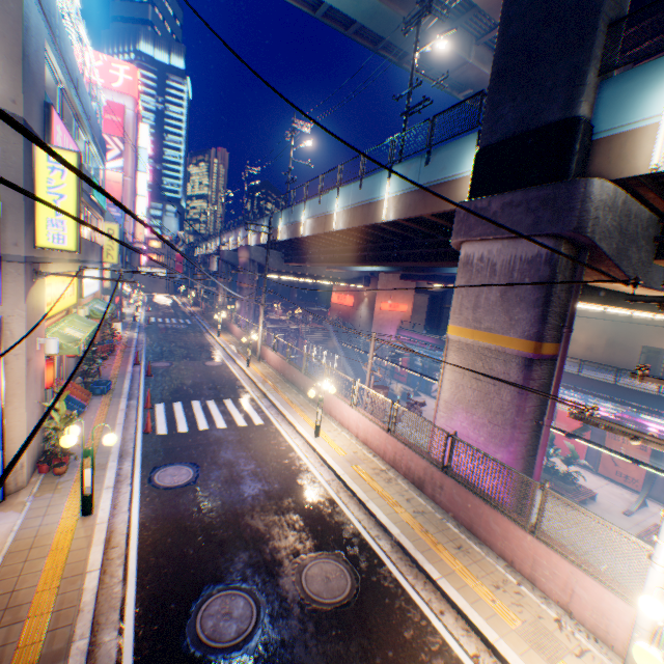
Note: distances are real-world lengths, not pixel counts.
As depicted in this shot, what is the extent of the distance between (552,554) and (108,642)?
27.6ft

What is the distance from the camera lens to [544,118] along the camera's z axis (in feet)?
29.6

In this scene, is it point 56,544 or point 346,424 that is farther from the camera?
point 346,424

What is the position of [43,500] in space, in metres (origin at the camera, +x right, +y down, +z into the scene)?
(-7.04, 4.11, 8.09)

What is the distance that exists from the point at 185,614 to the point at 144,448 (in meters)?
6.53

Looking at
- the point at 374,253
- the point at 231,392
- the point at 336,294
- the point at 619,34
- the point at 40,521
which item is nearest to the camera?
the point at 40,521

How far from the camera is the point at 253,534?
8.06m

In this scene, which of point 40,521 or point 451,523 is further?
point 451,523

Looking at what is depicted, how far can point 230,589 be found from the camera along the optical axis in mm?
6590

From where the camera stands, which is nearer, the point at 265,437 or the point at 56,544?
the point at 56,544

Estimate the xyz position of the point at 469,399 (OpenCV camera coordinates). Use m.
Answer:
(4.46, 2.20, 10.77)

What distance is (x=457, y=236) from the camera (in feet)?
37.0

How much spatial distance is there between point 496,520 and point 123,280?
11.6 meters

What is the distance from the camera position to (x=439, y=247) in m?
17.6

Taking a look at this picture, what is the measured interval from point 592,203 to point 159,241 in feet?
264

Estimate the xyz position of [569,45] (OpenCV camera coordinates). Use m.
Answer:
(6.09, -7.37, 8.53)

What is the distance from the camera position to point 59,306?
11.4m

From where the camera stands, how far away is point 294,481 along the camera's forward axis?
10.4 meters

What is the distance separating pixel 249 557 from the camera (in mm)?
7395

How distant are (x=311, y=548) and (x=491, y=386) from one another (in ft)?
22.1

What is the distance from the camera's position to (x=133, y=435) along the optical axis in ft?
39.5

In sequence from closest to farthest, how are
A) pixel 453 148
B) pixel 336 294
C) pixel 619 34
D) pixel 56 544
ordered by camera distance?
pixel 56 544 < pixel 619 34 < pixel 453 148 < pixel 336 294

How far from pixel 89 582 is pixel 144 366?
15.9 meters
